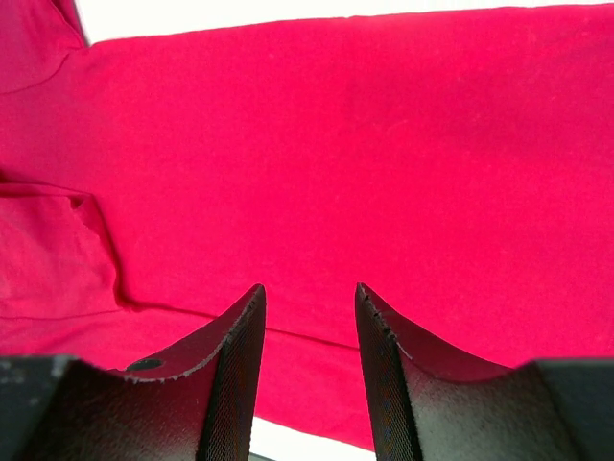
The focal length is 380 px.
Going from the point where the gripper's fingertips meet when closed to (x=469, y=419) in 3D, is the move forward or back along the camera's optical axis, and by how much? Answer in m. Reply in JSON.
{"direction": "back", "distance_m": 0.100}

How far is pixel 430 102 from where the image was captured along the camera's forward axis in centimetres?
22.8

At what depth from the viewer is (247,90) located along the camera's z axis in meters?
0.260

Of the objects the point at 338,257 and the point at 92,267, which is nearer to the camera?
the point at 338,257

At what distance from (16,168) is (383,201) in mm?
349

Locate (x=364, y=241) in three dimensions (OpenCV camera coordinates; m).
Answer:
(0.036, 0.004, 0.277)

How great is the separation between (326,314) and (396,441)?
0.236 m

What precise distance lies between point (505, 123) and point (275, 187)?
0.157m

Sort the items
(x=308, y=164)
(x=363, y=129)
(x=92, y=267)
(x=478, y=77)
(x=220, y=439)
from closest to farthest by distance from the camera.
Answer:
1. (x=220, y=439)
2. (x=478, y=77)
3. (x=363, y=129)
4. (x=308, y=164)
5. (x=92, y=267)

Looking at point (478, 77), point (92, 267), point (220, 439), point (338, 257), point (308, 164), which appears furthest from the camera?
point (92, 267)

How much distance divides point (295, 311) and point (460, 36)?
0.230 meters

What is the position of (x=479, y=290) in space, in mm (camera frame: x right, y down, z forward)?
(115, 38, 264)

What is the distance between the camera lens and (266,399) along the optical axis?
370 mm

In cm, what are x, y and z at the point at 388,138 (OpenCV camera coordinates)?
(4.7, -6.3, 24.4)

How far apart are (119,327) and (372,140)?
1.077 feet

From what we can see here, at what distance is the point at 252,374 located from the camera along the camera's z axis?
0.369ft

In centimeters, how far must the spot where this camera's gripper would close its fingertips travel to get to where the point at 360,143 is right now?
13.3

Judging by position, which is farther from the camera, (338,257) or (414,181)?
(338,257)

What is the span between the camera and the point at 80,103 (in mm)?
308

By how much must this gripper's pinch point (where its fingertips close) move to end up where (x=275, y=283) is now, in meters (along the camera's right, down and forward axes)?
(-0.031, 0.022, 0.167)

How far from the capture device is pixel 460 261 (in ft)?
0.853

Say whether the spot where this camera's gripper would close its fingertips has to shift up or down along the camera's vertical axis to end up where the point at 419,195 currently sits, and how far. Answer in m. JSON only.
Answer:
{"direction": "up", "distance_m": 0.045}

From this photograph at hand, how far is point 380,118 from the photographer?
241 millimetres

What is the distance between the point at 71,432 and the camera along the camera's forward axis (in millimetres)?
35

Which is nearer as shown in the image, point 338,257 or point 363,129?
point 363,129

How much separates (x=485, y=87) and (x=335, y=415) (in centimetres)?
29.4

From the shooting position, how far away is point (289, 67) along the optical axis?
24.5 centimetres
